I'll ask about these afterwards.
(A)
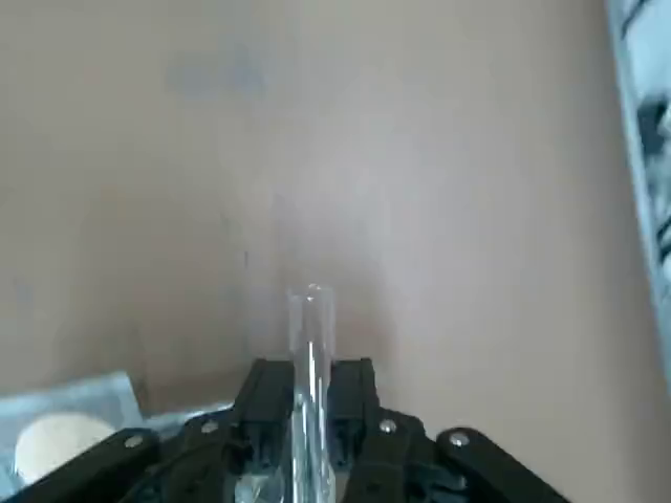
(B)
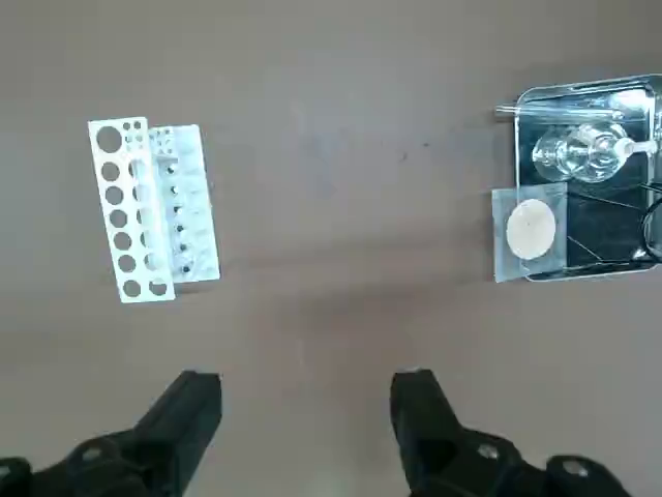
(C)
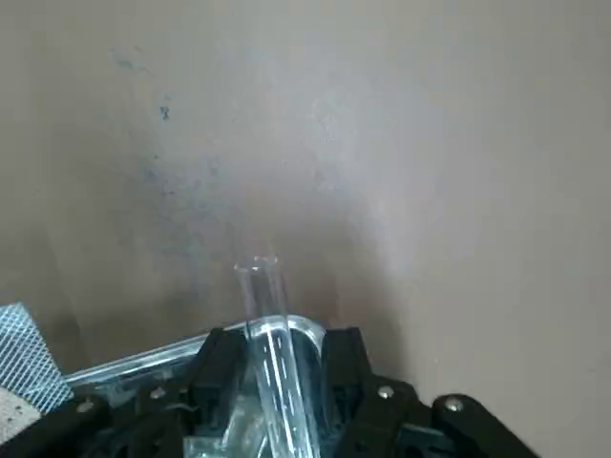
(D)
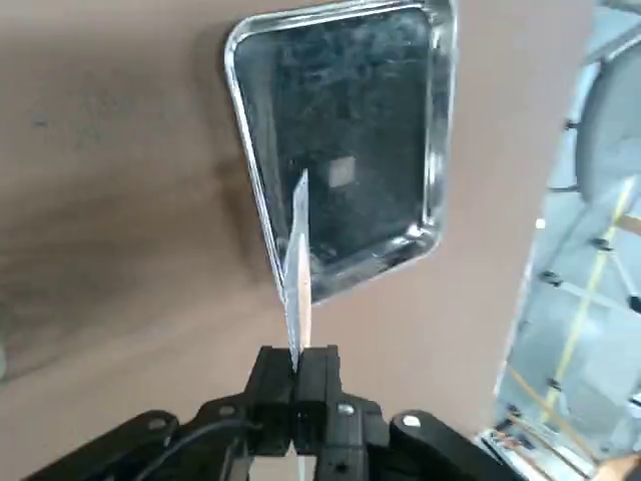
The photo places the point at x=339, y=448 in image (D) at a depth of 0.09 metres.
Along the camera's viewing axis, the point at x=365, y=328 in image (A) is 0.32 metres out.
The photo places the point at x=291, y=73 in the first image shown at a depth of 0.34 metres.
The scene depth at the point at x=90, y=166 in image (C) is 0.19 metres.
